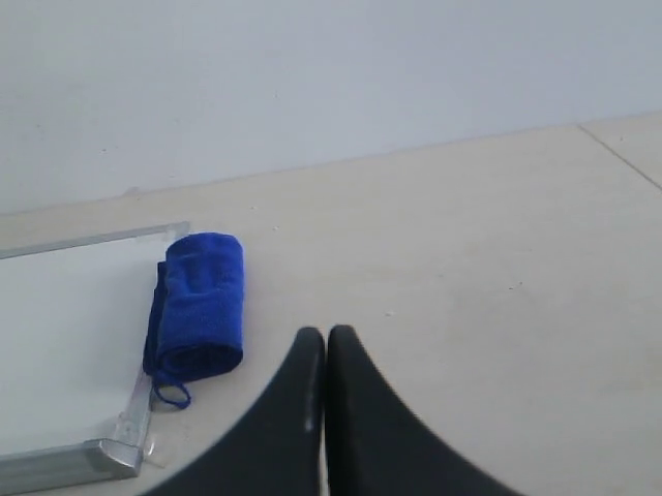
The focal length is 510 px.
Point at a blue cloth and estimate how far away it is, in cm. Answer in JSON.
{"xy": [200, 301], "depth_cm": 41.3}
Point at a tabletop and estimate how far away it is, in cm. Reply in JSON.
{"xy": [622, 158], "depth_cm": 59.1}
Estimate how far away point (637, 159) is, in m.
0.585
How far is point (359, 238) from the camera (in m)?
0.529
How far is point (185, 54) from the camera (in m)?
0.585
